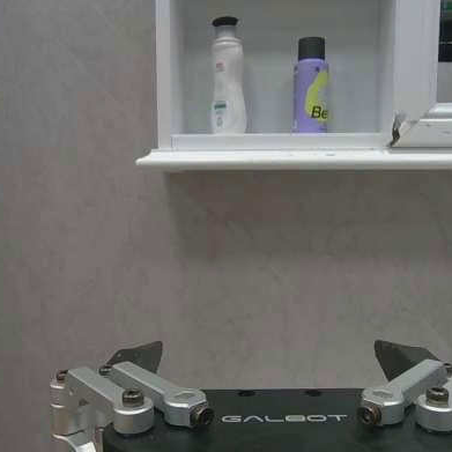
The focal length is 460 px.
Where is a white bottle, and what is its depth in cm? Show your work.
Location: (229, 109)
Edge pixels: (229, 16), (229, 133)
Apparent size = 133 − 16 = 117 px
Real size ≈ 14.5 cm
Depth = focal length × real size ÷ apparent size = 460 × 14.5 ÷ 117 = 57.0 cm
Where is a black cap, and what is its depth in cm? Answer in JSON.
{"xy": [311, 47], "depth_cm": 56.1}
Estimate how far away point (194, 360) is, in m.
0.696
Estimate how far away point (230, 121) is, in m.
0.572
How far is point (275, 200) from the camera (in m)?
0.655
